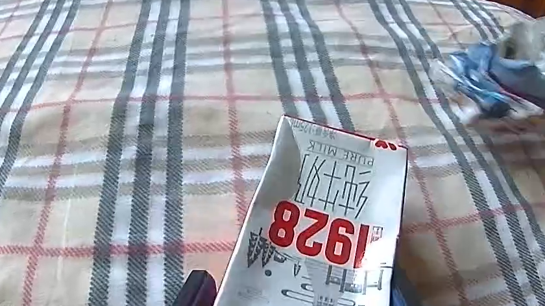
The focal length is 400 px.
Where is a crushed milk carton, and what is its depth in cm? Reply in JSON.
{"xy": [318, 263], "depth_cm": 11.0}
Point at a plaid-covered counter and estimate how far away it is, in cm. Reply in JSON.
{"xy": [65, 153], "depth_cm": 15.1}
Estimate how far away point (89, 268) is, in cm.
12.2
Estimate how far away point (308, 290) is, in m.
0.104
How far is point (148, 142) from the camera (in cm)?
16.2
